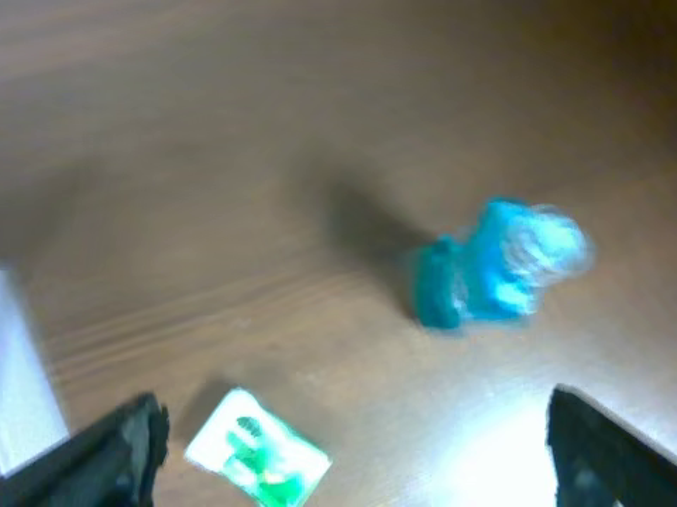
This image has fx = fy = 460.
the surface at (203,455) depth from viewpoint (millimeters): 326
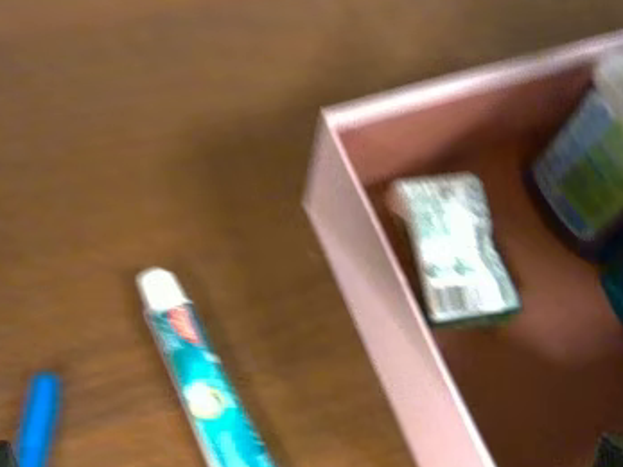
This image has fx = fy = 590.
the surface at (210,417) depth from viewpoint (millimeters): 285
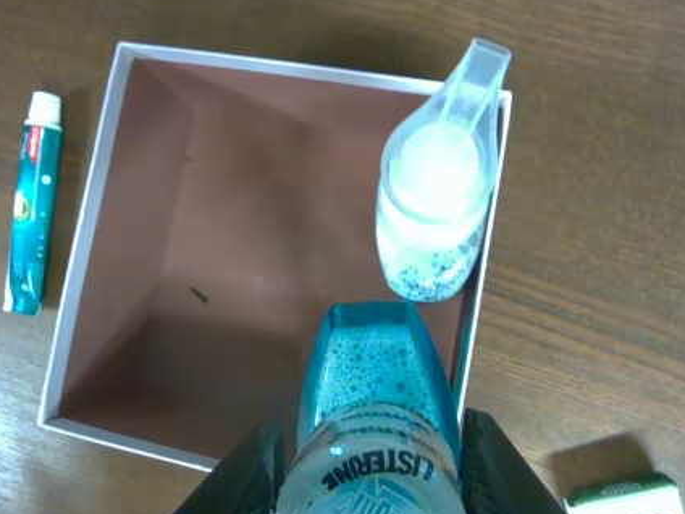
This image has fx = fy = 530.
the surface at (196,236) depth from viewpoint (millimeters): 341
